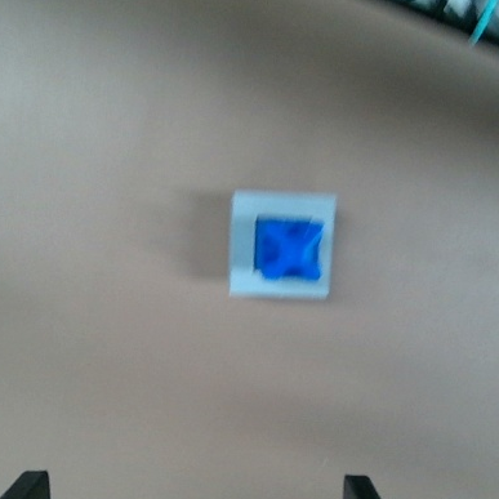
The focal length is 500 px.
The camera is 0.53 m above the table.
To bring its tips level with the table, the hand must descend 0.38 m.
